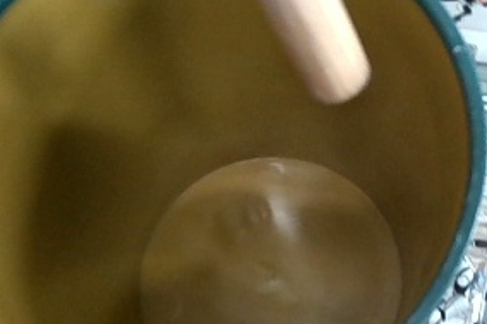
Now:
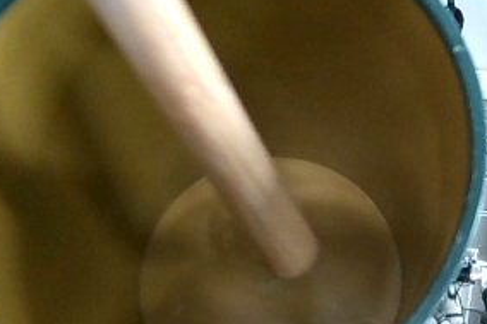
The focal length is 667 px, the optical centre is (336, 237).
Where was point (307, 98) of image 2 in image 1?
moved
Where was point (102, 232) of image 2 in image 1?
moved
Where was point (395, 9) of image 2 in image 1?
on the gripper
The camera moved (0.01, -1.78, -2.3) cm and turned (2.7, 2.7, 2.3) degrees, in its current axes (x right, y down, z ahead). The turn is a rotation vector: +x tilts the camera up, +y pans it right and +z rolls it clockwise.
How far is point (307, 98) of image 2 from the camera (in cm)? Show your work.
Same point in image 1: it moved, so can't triangulate
Depth ≈ 14.3 cm
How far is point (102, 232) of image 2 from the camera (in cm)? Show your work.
Same point in image 1: it moved, so can't triangulate
Depth ≈ 14.1 cm
